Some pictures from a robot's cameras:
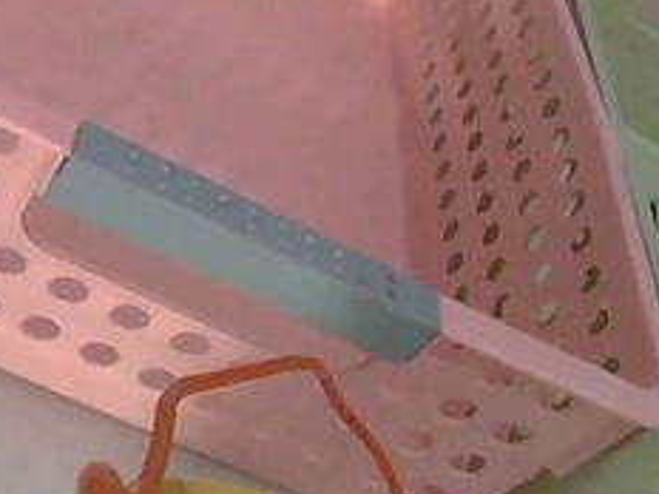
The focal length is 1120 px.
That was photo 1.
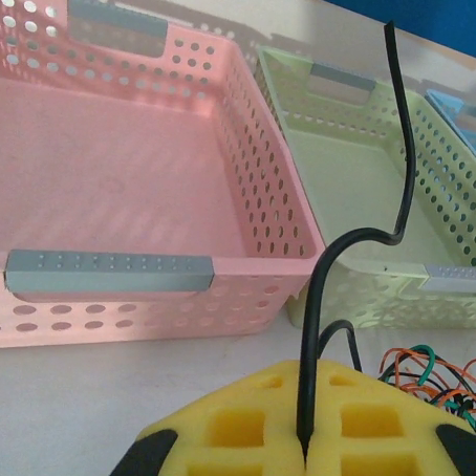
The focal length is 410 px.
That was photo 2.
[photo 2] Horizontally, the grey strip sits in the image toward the left.
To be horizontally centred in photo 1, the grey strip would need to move right.
